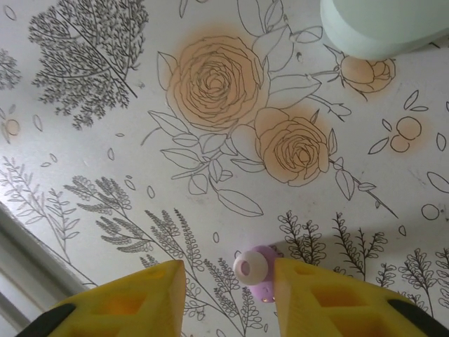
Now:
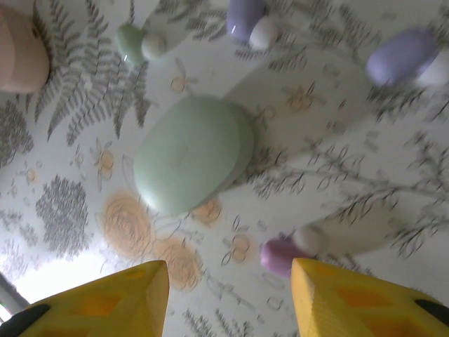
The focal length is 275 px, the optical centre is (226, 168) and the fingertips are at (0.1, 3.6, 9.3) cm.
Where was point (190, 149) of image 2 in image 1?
out of view
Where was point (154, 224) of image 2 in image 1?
[270, 83]
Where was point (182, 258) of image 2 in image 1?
[303, 138]
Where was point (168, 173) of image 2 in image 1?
out of view
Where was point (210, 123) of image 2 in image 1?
out of view
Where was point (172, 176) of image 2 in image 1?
out of view
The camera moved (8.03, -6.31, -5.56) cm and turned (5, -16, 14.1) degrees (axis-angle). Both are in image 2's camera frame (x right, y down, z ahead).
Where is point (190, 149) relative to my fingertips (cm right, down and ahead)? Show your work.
In image 1: out of view, so can't triangulate
Depth ~ 11.2 cm
Right of the camera = (x - centre x) * depth / focal length = (190 - 226) * 11.2 / 275 = -1.5 cm
Down from the camera = (y - centre y) * depth / focal length = (149 - 168) * 11.2 / 275 = -0.8 cm
From the fingertips = (right, down, depth) - fingertips = (-1.5, -0.8, 11.2) - (0.1, 3.6, 9.3) = (-1.6, -4.4, 1.9) cm
If I closed now, would that point be between the fingertips? no
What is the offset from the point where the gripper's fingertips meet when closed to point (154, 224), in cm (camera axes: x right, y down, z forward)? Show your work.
In image 1: (270, 83)
Lens distortion: small
Without the rotation = (270, 83) rotated by (-5, 16, -14.1) degrees = (330, 85)
Shift in x = 330 - 154 = 176 px
Pixels from centre = 330 - 226 = 104 px
Depth = (focal length * move right - pixels from centre * move ahead) / shift = (275 * 8.03 - 104 * (-5.56)) / 176 = (2208.25 - (-578.24)) / 176 = 2786.49 / 176 = 15.8 cm
Right of the camera = (x - centre x) * depth / focal length = (154 - 226) * 15.8 / 275 = -4.1 cm
Down from the camera = (y - centre y) * depth / focal length = (224 - 168) * 15.8 / 275 = 3.2 cm
From the fingertips = (right, down, depth) - fingertips = (-4.1, 3.2, 15.8) - (0.1, 3.6, 9.3) = (-4.2, -0.4, 6.5) cm
If I closed now, would that point be between the fingertips? no
